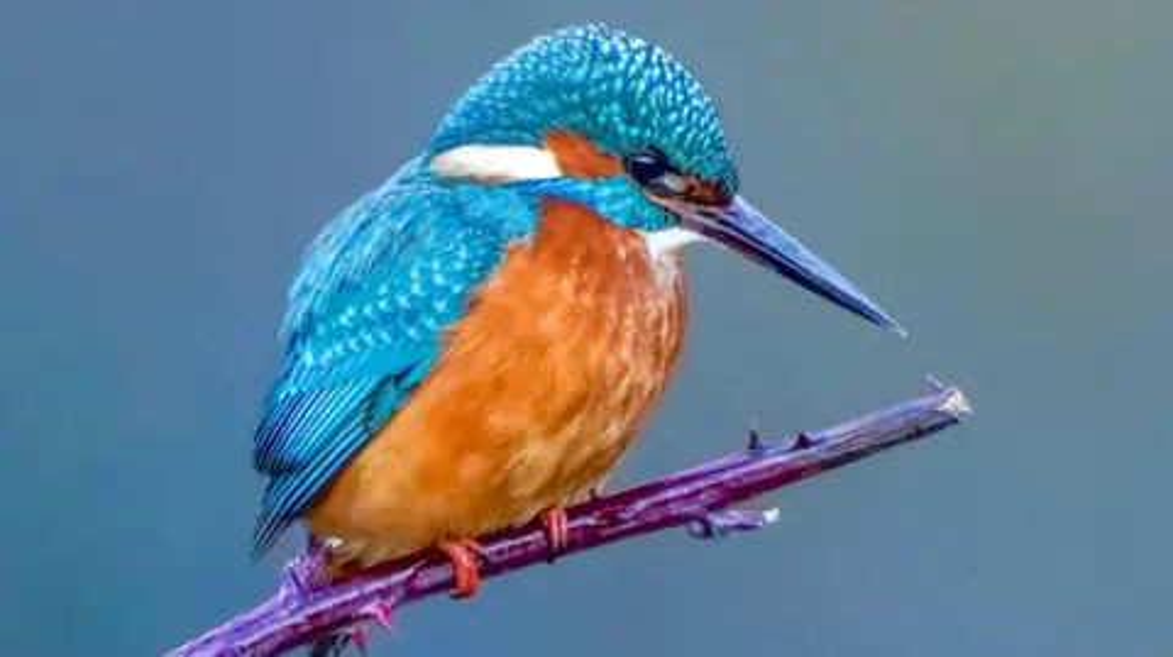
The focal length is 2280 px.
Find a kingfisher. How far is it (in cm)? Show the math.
Pixel: (504, 308)
Opposite edges: (265, 553), (700, 89)
Size in the image = √((700 - 265)² + (553 - 89)²) = 636 px
Real size ≈ 10.3 cm
Distance = focal length · real size / size in the image = 2280 · 10.3 / 636 = 36.9 cm
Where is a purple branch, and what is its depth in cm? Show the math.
Pixel: (587, 526)
Opposite edges: (177, 650), (968, 409)
Size in the image = √((968 - 177)² + (650 - 409)²) = 827 px
Real size ≈ 11.6 cm
Distance = focal length · real size / size in the image = 2280 · 11.6 / 827 = 32.0 cm
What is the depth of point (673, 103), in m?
0.351
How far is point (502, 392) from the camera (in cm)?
36.1
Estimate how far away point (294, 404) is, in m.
0.375
